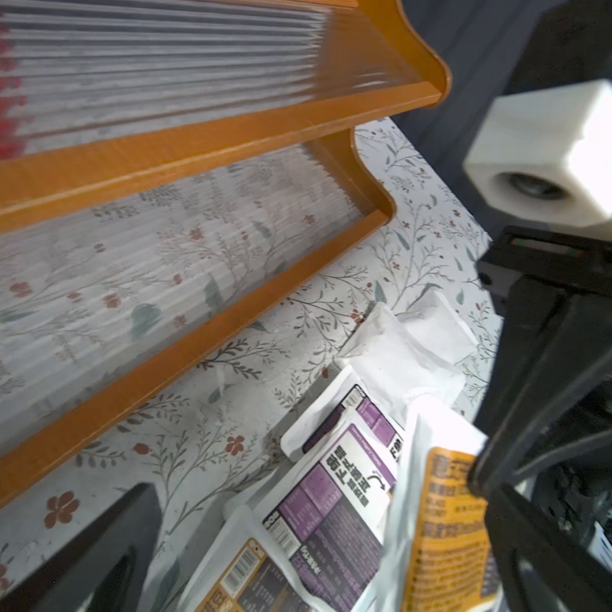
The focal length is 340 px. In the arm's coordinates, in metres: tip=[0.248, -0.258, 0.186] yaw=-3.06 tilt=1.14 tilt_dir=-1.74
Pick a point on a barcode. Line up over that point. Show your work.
Barcode: pixel (234, 581)
Spot straight below the gripper: (193, 534)
Error right in the picture ≈ 0.024 m
Error up in the picture ≈ -0.023 m
Picture right, in the arm's axes = (cos(yaw), sin(yaw)) = (cos(-3.06), sin(-3.06)) = (-0.997, -0.082)
Picture up, in the arm's axes = (-sin(yaw), cos(yaw)) = (0.082, -0.997)
Move = error right × picture right + error up × picture up = 0.024 × (-0.997, -0.082) + (-0.023) × (0.082, -0.997) = (-0.026, 0.021) m
Goal = tip + move = (0.248, -0.258) + (-0.026, 0.021) = (0.222, -0.237) m
Length of the move = √((-0.026)² + 0.021²) = 0.033 m
Already lined up (within 0.02 m)? 0.033 ≥ 0.02, so no
